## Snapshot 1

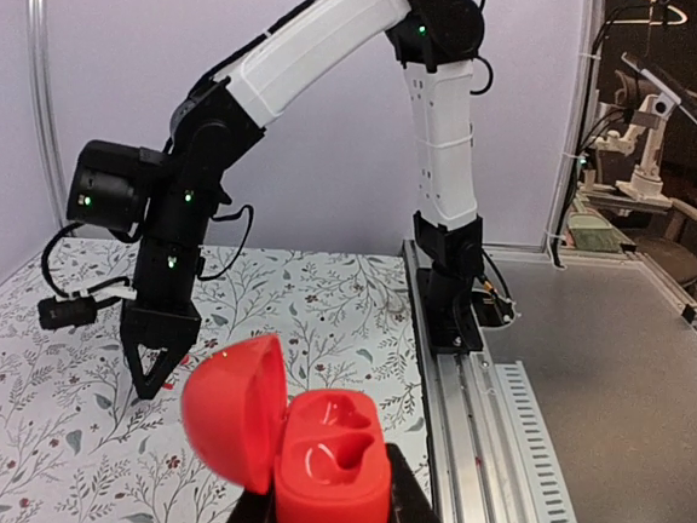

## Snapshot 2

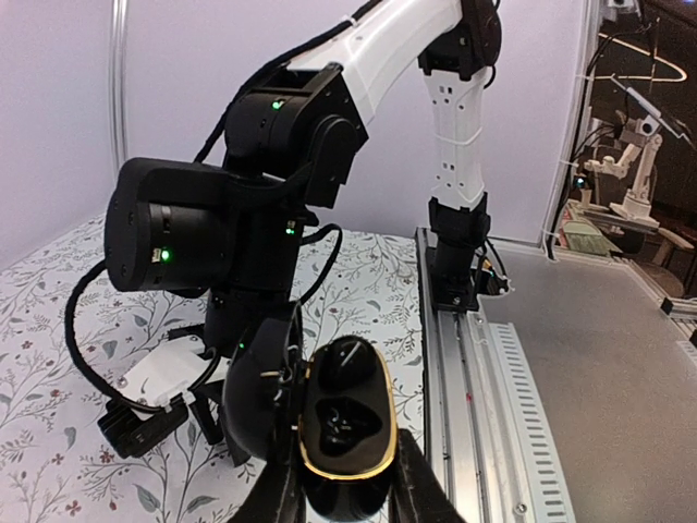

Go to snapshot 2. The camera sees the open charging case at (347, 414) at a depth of 8 cm.
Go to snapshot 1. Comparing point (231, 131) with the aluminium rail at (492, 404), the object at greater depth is the aluminium rail at (492, 404).
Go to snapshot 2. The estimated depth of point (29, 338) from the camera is 35 cm.
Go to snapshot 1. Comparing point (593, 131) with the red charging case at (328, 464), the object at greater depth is point (593, 131).
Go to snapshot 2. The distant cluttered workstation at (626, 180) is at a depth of 102 cm.
